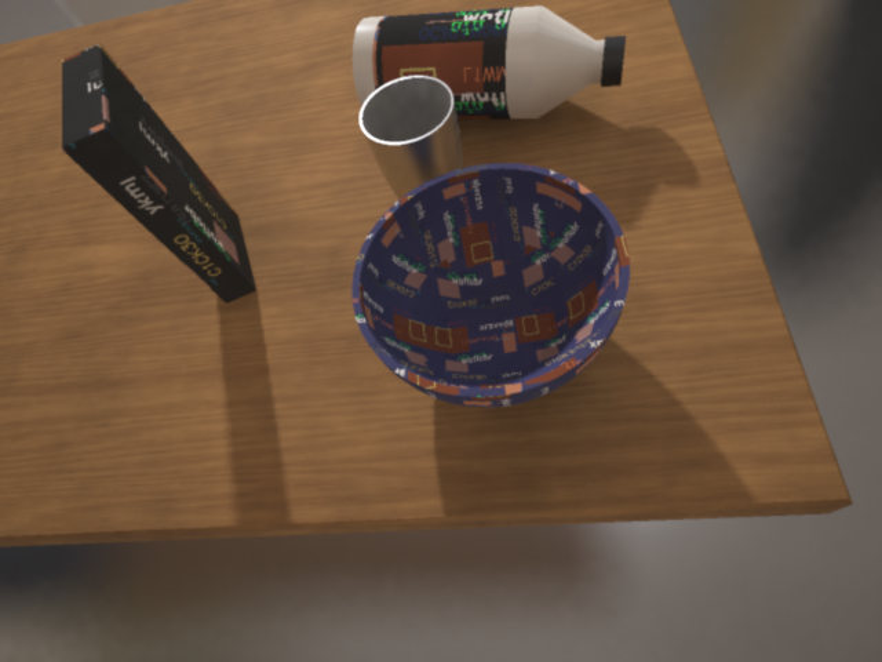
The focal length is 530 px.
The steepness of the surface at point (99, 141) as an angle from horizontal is 89°.
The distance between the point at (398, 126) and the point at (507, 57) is 8.2 centimeters.
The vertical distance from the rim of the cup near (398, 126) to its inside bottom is 7.6 centimeters.
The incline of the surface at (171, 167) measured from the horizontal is 90°.
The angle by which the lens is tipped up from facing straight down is 30°.
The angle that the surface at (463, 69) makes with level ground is 56°.
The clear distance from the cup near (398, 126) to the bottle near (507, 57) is 3.2 centimeters.
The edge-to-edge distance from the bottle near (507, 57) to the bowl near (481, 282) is 9.1 centimeters.
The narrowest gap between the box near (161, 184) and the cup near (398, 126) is 11.0 centimeters.
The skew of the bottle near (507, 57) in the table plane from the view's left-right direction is 12°.
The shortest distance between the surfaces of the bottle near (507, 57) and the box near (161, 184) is 12.0 centimeters.
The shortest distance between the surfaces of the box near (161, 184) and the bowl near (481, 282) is 10.4 centimeters.
